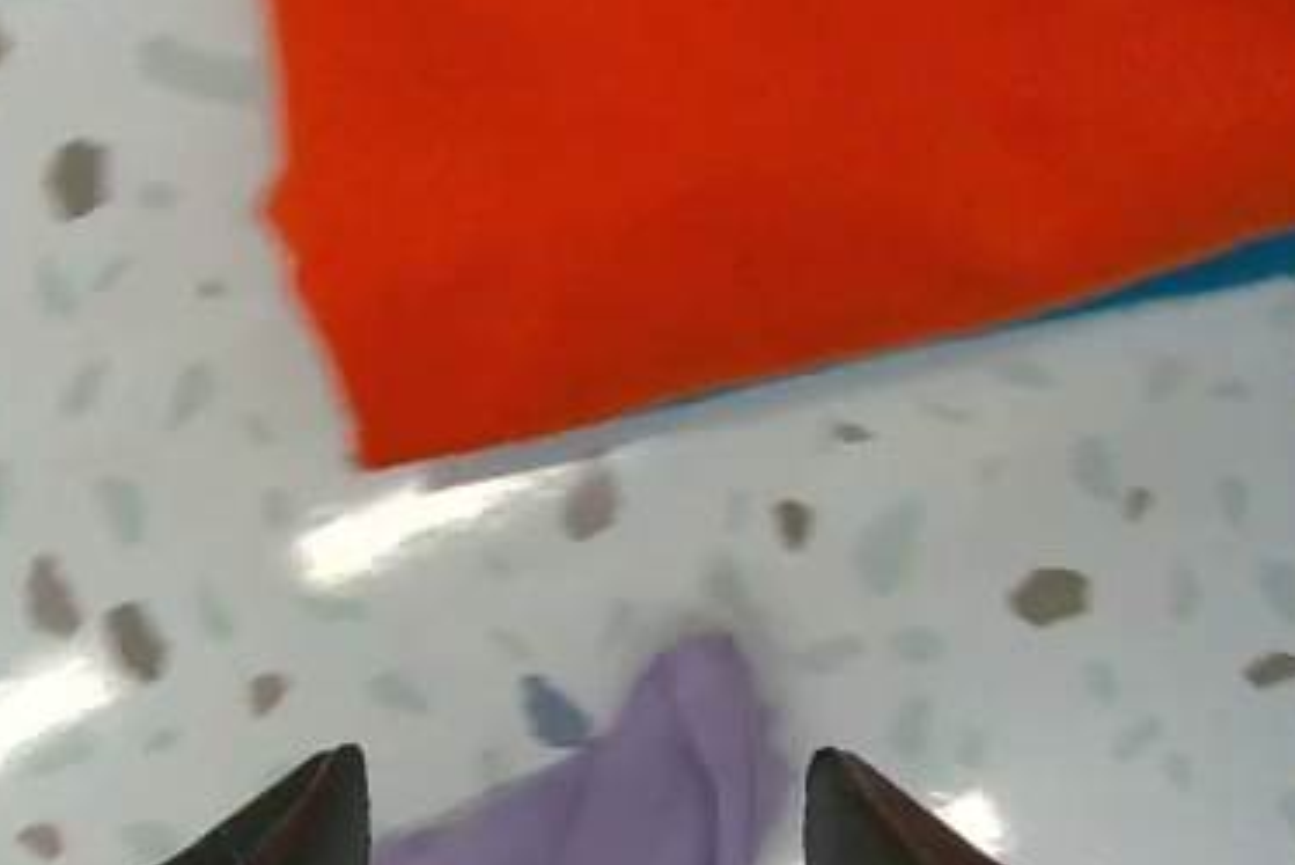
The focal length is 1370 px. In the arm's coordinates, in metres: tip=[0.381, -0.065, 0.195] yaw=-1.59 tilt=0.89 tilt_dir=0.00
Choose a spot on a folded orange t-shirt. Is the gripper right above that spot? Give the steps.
Folded orange t-shirt: at (810, 78)
Where the gripper would land: (601, 699)
Offset right in the image: about 0.039 m
Offset up in the image: about 0.118 m
Image right, in the arm's axes = (cos(yaw), sin(yaw)) = (cos(-1.59), sin(-1.59)) = (-0.019, -1.000)
Image up, in the arm's axes = (-sin(yaw), cos(yaw)) = (1.000, -0.019)
Move = offset right * image right + offset up * image up = 0.039 * (-0.019, -1.000) + 0.118 * (1.000, -0.019) = (0.117, -0.041) m
Goal = tip + move = (0.381, -0.065) + (0.117, -0.041) = (0.498, -0.106) m
Distance to move = sqrt(0.117^2 + (-0.041)^2) = 0.124 m
Lined up (within 0.02 m)? 0.124 >= 0.02, so no
